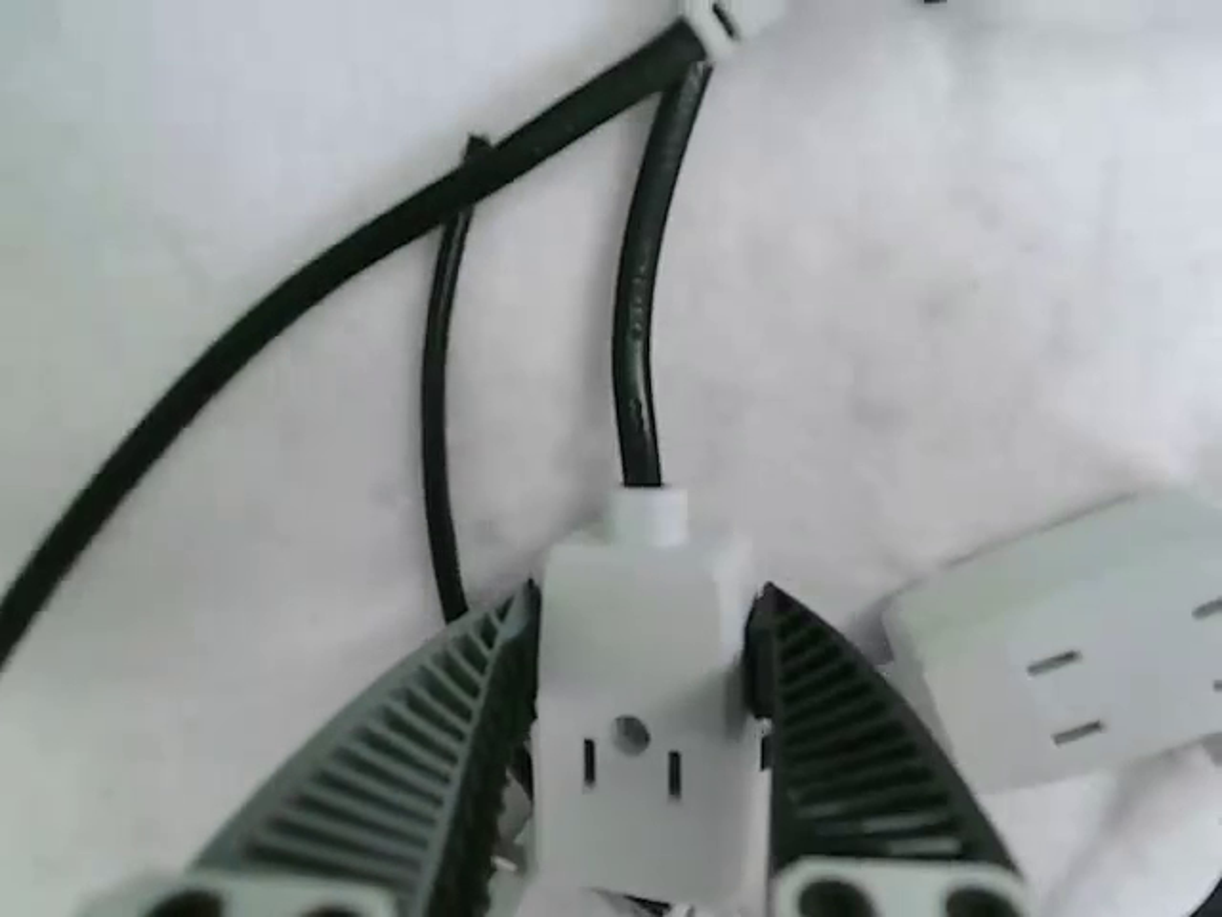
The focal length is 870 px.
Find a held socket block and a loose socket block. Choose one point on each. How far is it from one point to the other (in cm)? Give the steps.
Held socket block: pixel (640, 767), depth ≈ 12.3 cm
Loose socket block: pixel (1070, 640), depth ≈ 12.6 cm
Gap across the image ≈ 6.4 cm
Depth gap = 12.6 - 12.3 = 0.3 cm
Total distance = √(gap across the image² + depth gap²) = √(6.4² + 0.3²) = 6.4 cm
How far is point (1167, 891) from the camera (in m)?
0.15
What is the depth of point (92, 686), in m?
0.17
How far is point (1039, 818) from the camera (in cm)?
14.9
